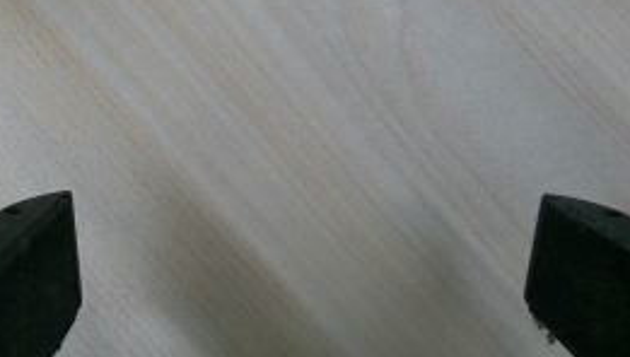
Not the pixel distance, the real one: how far is point (172, 174) from point (445, 18) in cm? A rough figure will do.
Answer: 7 centimeters
Not the pixel distance, the real one: how far is point (476, 249) from point (397, 97) in cm? A rough figure will do.
Answer: 4 centimeters
Checking: how far is point (10, 281) from my camera right now in cm? A rough figure will do.
Answer: 7 centimeters
What is the distance between the camera and point (37, 242) in cm? A rough figure will do.
Answer: 7 centimeters
